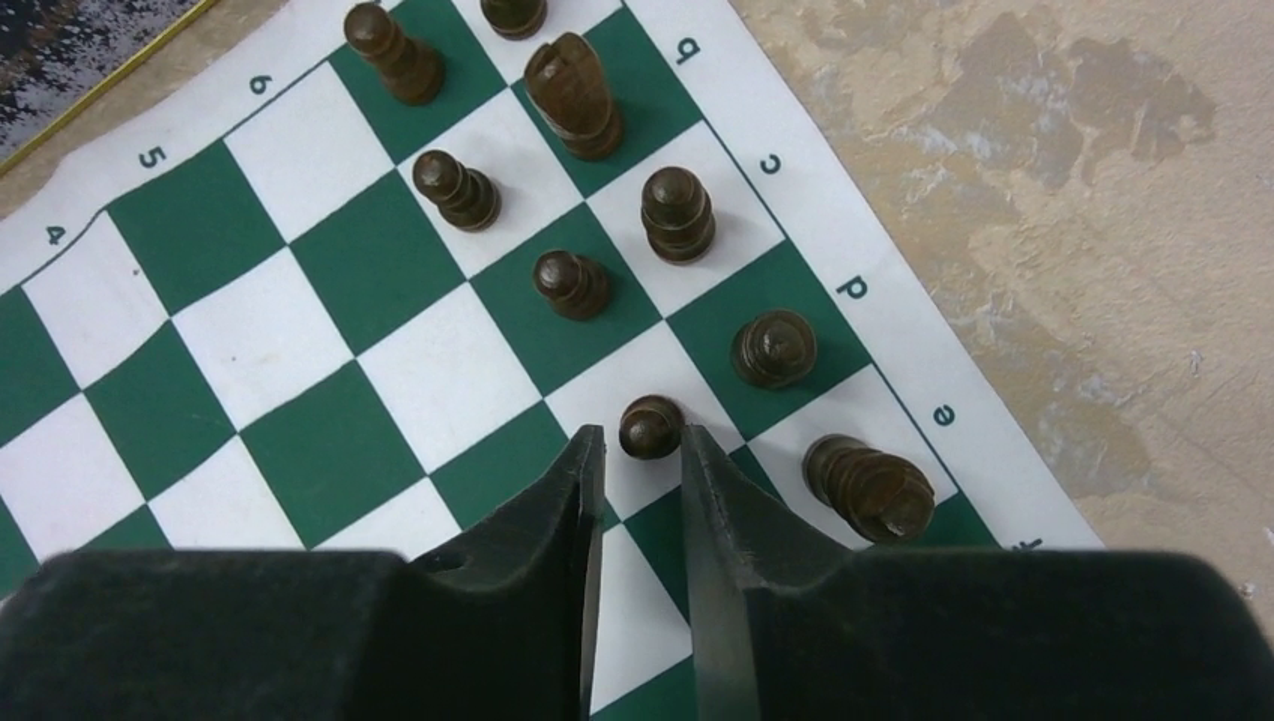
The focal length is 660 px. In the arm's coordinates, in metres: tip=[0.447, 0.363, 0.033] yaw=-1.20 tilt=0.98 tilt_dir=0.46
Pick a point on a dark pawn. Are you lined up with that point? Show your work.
Dark pawn: pixel (651, 427)
Spot straight below the gripper: (644, 437)
Offset right in the picture: about 0.002 m
Offset up in the picture: about 0.002 m
Picture right, in the arm's axes = (cos(yaw), sin(yaw)) = (cos(-1.20), sin(-1.20)) = (0.362, -0.932)
Picture up, in the arm's axes = (-sin(yaw), cos(yaw)) = (0.932, 0.362)
Move = offset right * picture right + offset up * picture up = 0.002 * (0.362, -0.932) + 0.002 * (0.932, 0.362) = (0.003, -0.001) m
Goal = tip + move = (0.447, 0.363) + (0.003, -0.001) = (0.450, 0.362) m
Distance to move = sqrt(0.003^2 + (-0.001)^2) = 0.003 m
Lined up (within 0.02 m)? 0.003 < 0.02, so yes
